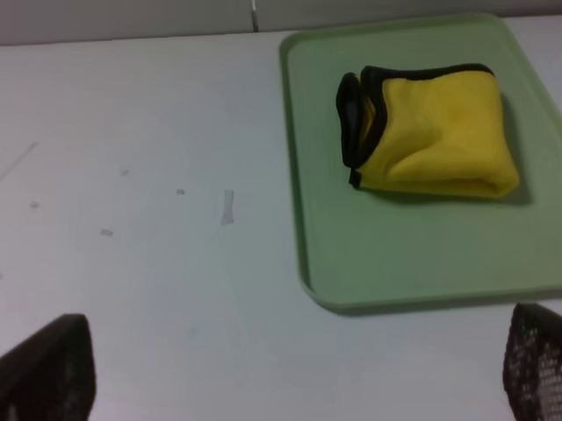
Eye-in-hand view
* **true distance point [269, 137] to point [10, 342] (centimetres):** 29.4
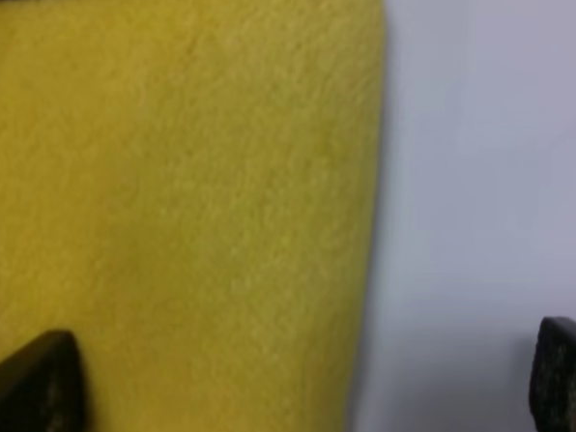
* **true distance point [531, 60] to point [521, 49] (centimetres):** 0.3
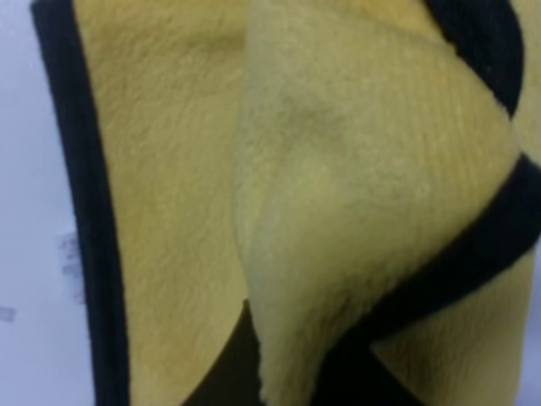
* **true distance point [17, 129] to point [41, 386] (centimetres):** 8.2
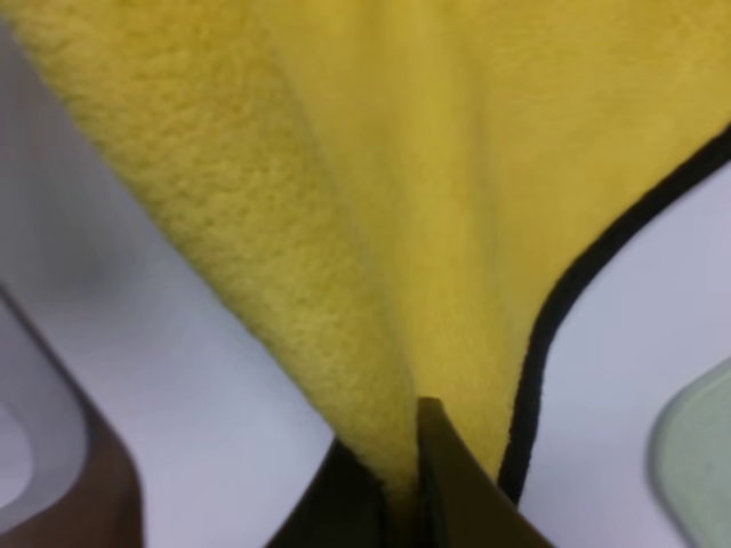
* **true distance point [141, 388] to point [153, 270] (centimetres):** 4.7
